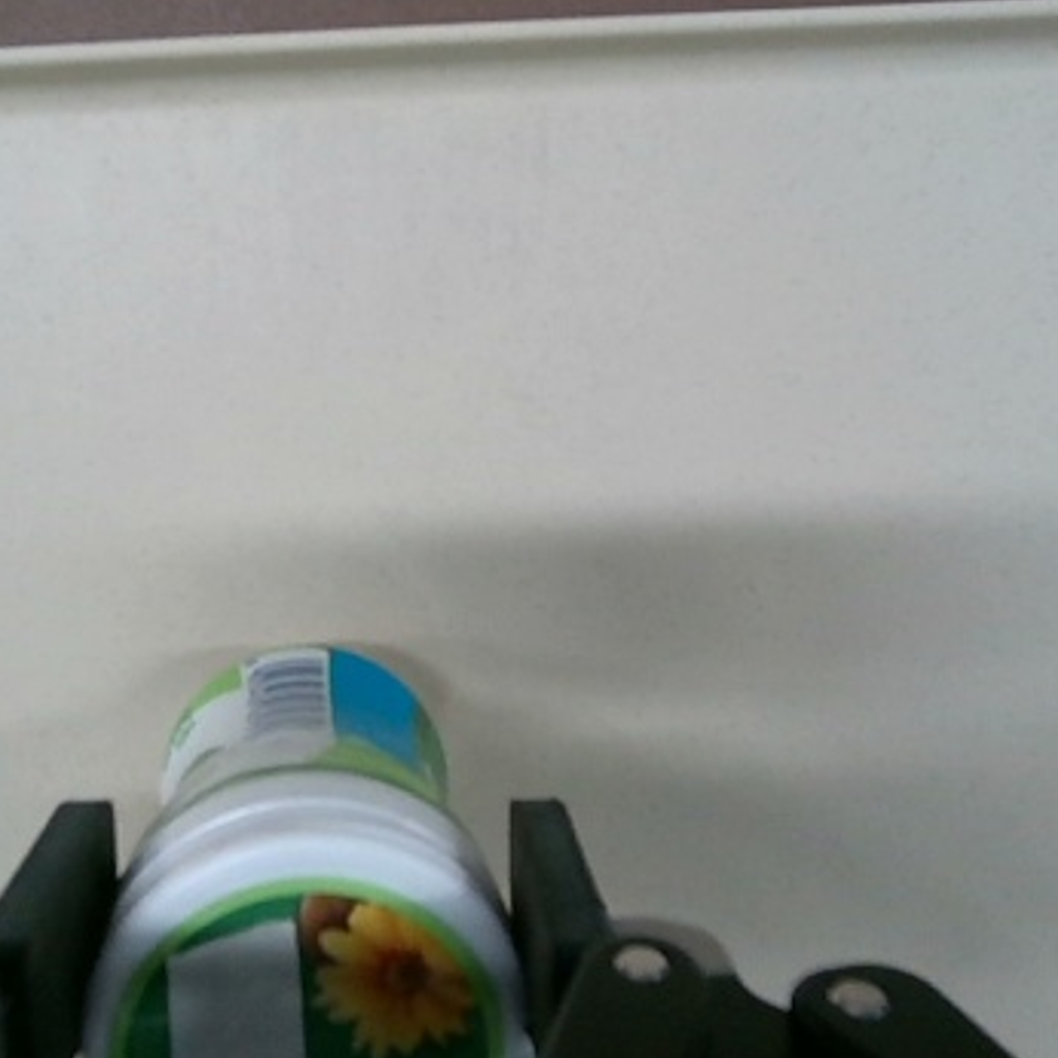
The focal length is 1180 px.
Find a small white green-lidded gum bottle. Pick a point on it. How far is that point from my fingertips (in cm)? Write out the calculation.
Where the fingertips would meet: pixel (316, 843), depth ≈ 15.5 cm
Small white green-lidded gum bottle: pixel (304, 986), depth ≈ 13.4 cm
Ahead = object depth − fingertip depth = 13.4 − 15.5 = -2.1 cm
Right of the fingertips ≈ 0.0 cm
Down from the fingertips ≈ 0.9 cm
Total distance = √(ahead² + right² + down²) = √((-2.1)² + 0.0² + 0.9²) = 2.3 cm
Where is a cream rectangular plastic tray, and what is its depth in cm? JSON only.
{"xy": [808, 414], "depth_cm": 23.0}
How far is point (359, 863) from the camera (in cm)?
13.5
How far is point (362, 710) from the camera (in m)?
0.19
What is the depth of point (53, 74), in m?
0.23
